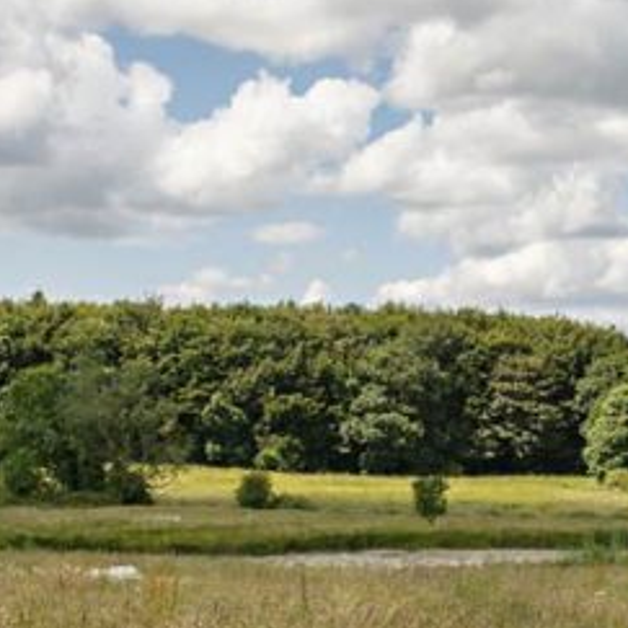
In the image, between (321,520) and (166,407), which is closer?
(321,520)

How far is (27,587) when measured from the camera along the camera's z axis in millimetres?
17206

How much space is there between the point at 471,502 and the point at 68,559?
103 feet

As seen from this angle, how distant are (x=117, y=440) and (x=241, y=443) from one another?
44.8ft

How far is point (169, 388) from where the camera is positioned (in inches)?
2951

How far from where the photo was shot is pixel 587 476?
245ft

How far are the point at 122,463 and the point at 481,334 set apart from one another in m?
24.1

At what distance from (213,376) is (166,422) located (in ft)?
36.4

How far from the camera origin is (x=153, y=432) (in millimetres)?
63431

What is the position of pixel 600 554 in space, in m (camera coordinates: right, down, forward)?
(7.31, 6.13, 38.55)

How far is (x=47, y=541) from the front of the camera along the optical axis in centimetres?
4319

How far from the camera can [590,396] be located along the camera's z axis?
76.5 m

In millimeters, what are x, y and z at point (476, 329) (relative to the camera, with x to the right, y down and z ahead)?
(8424, 796, 79636)

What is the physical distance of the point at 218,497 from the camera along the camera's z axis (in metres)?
61.9

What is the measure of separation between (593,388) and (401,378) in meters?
10.1

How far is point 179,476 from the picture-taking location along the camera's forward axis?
6670cm

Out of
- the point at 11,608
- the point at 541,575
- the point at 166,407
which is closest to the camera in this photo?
the point at 11,608

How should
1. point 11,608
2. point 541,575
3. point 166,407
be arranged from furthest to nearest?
1. point 166,407
2. point 541,575
3. point 11,608

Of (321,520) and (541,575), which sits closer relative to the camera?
(541,575)

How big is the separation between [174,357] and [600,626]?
188 ft

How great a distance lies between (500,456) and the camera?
250ft

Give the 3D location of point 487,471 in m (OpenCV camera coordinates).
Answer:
(8.65, 7.89, 76.49)
